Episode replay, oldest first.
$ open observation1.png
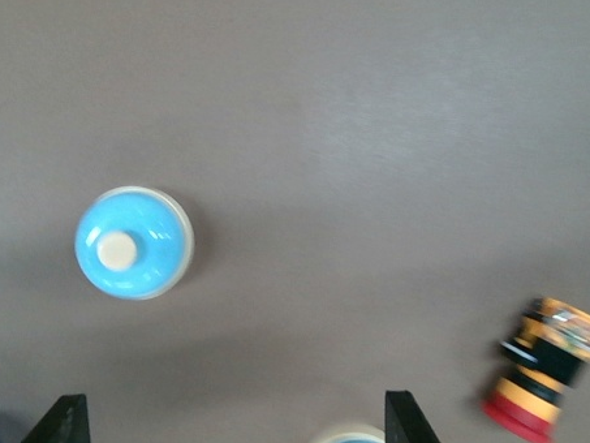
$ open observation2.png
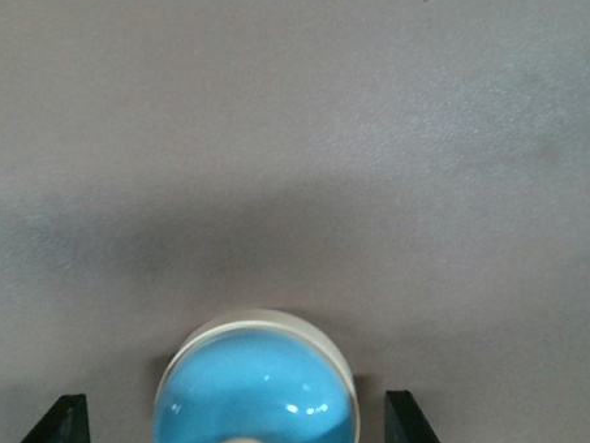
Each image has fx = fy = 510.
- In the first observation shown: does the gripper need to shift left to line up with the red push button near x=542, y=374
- No
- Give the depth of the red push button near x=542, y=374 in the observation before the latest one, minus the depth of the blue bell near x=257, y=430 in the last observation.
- 14.4 cm
